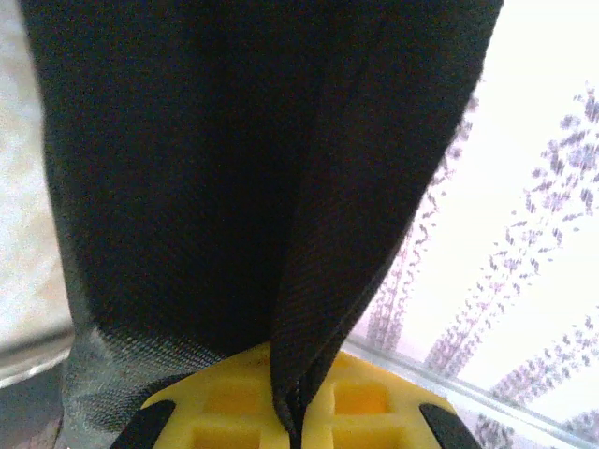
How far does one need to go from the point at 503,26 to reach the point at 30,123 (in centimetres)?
33.4

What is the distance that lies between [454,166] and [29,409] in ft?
1.423

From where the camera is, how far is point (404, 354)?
834 millimetres

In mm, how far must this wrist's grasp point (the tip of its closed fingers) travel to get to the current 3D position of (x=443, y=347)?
717

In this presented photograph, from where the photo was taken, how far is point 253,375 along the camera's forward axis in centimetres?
7.4

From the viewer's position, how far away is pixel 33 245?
0.249 metres

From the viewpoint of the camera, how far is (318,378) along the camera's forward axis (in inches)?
2.78

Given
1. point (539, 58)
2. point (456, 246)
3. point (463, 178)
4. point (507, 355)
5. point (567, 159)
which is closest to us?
point (539, 58)

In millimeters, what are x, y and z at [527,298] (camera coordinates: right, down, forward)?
(318, 97, 495)

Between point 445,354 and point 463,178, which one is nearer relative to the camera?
point 463,178

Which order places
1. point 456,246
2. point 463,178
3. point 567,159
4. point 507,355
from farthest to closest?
point 507,355
point 456,246
point 463,178
point 567,159

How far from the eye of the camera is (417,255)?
535 millimetres

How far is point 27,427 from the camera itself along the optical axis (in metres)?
0.273

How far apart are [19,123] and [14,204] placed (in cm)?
5.0

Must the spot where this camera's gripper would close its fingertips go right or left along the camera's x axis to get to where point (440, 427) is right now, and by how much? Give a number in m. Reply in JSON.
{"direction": "right", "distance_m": 0.022}

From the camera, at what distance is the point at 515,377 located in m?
0.672

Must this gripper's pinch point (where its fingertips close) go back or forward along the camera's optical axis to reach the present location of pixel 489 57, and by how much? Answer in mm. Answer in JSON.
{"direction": "forward", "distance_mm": 201}

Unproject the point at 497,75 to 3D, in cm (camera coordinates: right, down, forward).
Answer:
(16.9, -12.6, 30.1)

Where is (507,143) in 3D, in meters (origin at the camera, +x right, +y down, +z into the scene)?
(0.201, -0.079, 0.342)

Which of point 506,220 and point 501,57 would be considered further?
point 506,220

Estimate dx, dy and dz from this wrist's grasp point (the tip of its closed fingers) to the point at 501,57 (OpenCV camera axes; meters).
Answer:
(0.165, -0.170, 0.196)

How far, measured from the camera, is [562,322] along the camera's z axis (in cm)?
49.7

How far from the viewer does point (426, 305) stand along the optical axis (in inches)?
24.76

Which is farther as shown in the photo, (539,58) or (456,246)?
(456,246)

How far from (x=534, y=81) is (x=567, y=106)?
0.034 metres

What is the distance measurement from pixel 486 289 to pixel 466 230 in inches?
4.89

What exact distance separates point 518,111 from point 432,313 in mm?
412
